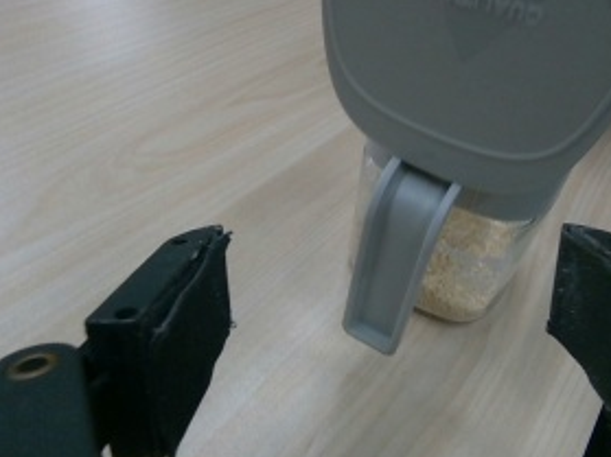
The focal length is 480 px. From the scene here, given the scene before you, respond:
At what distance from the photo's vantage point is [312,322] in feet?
0.672

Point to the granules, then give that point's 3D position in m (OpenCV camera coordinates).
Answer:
(458, 270), at (0.060, 0.016, 0.180)

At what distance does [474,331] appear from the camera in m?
0.204

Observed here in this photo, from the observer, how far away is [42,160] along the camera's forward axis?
26.9 centimetres

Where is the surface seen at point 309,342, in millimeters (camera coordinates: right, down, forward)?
(2, 47, 199)

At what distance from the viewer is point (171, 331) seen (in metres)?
0.073

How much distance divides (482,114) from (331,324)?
0.390ft

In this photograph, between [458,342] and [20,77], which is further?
[20,77]

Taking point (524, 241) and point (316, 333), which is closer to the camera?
point (524, 241)

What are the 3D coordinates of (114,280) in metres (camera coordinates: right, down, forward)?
(-0.082, 0.023, 0.217)

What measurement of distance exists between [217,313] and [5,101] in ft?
0.934

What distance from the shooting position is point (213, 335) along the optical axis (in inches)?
3.57

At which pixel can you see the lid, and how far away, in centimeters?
(504, 55), 10.3 centimeters

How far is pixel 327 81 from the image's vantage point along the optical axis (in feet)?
1.135

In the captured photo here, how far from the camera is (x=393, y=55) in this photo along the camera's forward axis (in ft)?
0.388

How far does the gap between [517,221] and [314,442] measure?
4.18 inches

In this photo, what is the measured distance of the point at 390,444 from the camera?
0.559 ft

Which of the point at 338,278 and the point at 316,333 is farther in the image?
the point at 338,278
